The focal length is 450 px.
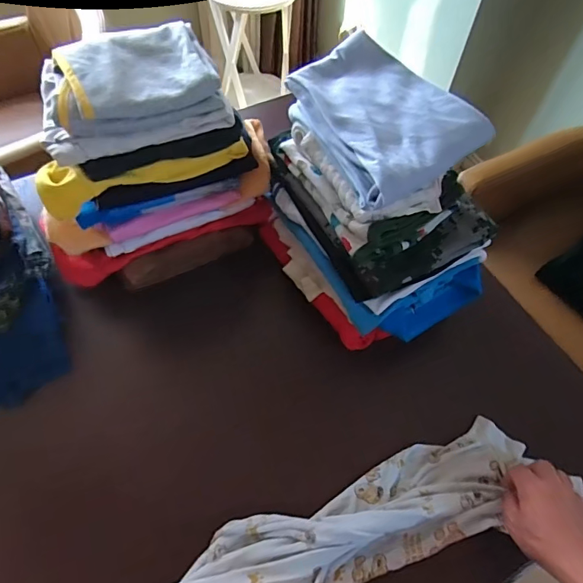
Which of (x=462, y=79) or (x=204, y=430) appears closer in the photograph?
(x=204, y=430)

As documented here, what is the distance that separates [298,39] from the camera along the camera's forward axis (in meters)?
2.194

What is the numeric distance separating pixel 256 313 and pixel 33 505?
0.505 meters

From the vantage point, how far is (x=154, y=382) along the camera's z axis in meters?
0.906

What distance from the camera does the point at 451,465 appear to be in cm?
62.6

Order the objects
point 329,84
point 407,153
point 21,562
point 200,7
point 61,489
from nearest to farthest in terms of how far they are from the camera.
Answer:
point 407,153
point 329,84
point 21,562
point 61,489
point 200,7

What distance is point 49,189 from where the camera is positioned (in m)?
0.568

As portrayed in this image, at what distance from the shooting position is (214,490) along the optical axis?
2.907ft

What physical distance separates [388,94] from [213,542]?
0.600 meters

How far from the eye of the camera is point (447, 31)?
1536 mm

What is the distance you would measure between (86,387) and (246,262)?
38.6cm

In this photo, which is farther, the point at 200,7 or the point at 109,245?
the point at 200,7

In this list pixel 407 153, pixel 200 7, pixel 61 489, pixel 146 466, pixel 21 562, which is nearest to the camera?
pixel 407 153

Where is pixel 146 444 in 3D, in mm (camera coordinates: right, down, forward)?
(-279, 295, 872)

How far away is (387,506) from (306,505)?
1.152ft

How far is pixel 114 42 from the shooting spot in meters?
0.569

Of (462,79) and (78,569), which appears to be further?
(462,79)

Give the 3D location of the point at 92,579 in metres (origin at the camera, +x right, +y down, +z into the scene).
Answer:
(-0.322, 0.466, 0.732)

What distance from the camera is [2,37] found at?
56.74 inches

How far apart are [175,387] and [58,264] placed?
331 mm

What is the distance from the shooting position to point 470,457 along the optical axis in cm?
63.2

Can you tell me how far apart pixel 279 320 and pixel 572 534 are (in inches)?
23.80

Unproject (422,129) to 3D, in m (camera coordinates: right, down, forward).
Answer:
(0.152, -0.188, 0.525)
